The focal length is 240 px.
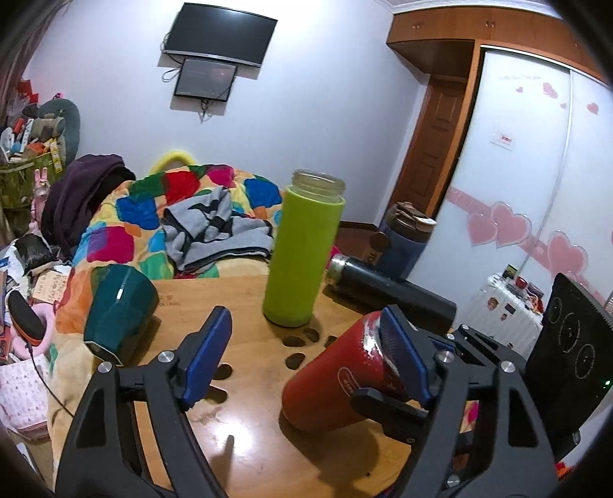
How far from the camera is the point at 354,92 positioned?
5.874 ft

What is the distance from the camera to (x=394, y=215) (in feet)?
1.115

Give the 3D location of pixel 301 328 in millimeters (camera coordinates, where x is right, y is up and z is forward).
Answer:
(-6, -101, 286)

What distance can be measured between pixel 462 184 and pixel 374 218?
5.129 ft

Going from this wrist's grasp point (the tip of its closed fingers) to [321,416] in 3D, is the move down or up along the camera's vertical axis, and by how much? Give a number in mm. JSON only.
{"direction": "down", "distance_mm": 79}

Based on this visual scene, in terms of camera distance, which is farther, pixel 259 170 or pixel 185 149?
pixel 259 170

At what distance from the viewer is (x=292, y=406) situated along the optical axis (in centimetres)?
14.7

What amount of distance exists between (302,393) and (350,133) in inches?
89.19

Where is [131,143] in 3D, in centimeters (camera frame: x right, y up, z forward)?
(-126.7, 75.7, 123.4)

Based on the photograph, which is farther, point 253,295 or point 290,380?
point 253,295

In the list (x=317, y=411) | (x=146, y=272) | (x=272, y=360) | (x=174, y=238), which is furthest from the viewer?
(x=174, y=238)

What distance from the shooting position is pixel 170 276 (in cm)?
49.6

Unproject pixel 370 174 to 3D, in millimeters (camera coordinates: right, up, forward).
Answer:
(689, 800, 2397)

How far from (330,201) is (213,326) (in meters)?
0.161

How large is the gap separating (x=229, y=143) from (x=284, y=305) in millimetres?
1708

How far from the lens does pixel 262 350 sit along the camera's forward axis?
0.241m

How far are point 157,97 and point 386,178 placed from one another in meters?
2.421

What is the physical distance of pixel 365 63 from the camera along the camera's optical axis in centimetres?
165.0

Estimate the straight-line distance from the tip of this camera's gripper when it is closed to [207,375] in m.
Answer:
0.067

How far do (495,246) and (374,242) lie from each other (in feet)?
4.065

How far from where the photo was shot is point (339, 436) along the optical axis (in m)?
0.165

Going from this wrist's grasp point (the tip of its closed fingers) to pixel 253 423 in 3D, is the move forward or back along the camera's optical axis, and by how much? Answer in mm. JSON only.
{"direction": "forward", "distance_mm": 31}

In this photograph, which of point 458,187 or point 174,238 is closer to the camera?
point 174,238

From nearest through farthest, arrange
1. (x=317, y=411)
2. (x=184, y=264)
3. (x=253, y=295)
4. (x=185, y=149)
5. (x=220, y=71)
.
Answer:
(x=317, y=411), (x=253, y=295), (x=184, y=264), (x=220, y=71), (x=185, y=149)

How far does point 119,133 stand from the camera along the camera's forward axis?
113.9 cm

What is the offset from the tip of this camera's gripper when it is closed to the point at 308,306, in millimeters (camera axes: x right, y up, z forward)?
(3, -35, 149)

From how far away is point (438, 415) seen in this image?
48 millimetres
